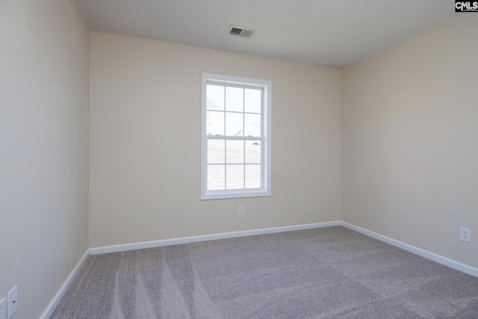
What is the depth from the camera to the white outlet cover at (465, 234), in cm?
234.6
